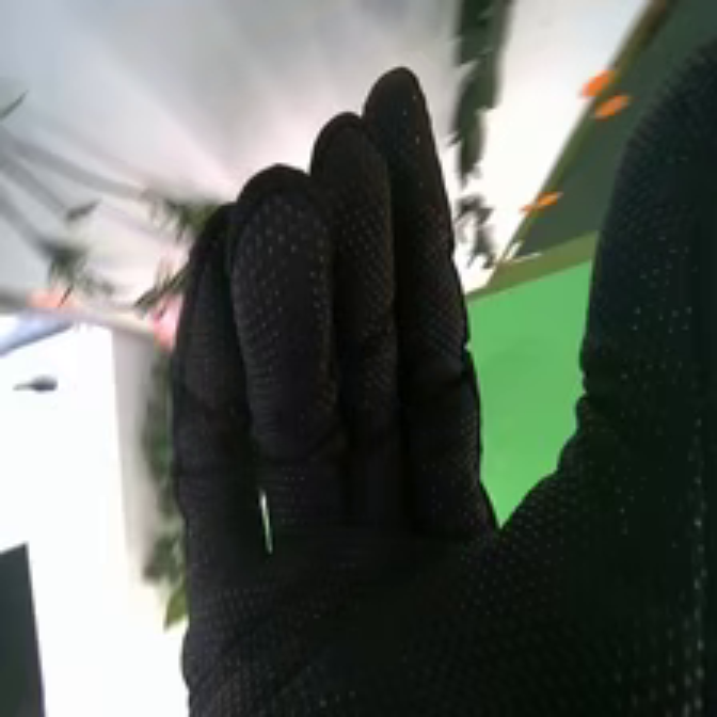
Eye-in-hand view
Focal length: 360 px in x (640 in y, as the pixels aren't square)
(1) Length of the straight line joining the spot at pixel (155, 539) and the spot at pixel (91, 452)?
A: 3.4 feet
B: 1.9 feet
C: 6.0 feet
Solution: B
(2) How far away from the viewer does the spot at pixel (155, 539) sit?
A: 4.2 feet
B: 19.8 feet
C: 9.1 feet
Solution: C
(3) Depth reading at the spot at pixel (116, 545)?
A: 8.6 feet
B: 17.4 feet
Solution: A
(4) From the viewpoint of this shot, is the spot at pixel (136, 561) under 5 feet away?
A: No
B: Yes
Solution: A
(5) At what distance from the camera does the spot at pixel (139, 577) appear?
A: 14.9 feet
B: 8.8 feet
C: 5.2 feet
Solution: B
